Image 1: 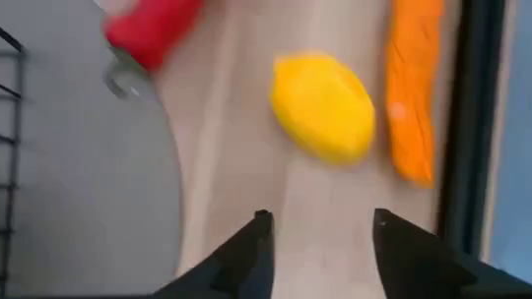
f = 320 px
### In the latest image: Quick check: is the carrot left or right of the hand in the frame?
right

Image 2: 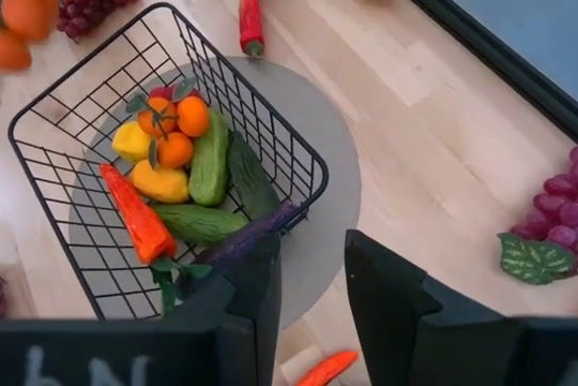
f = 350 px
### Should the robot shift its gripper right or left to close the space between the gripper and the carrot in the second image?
left

